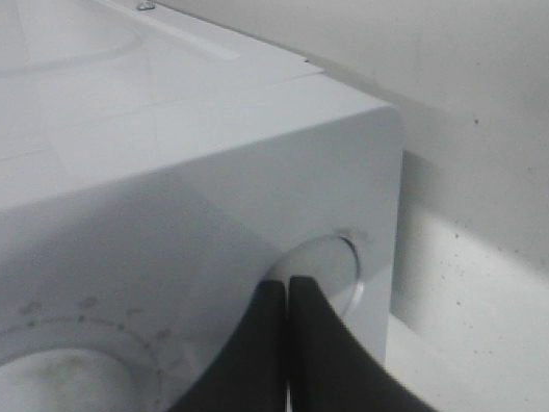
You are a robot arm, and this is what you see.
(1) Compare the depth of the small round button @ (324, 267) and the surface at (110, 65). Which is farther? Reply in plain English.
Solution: The surface at (110, 65) is further.
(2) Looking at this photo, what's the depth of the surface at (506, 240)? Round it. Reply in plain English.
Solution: The camera is 13 centimetres from the surface at (506, 240).
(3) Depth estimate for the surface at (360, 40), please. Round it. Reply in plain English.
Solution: The depth is 15 centimetres.
